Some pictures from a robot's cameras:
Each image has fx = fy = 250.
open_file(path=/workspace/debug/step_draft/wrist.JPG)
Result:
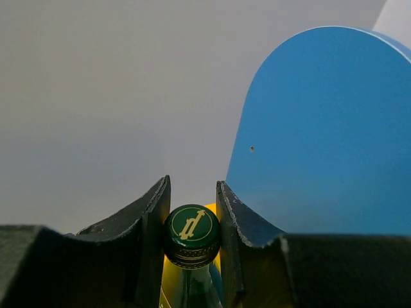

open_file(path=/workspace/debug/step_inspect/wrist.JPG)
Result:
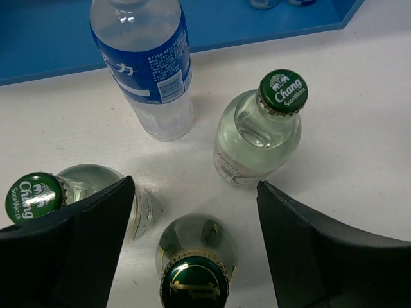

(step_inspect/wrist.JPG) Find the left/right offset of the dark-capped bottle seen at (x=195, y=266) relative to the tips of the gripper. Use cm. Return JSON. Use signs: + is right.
{"right_cm": 0.3}
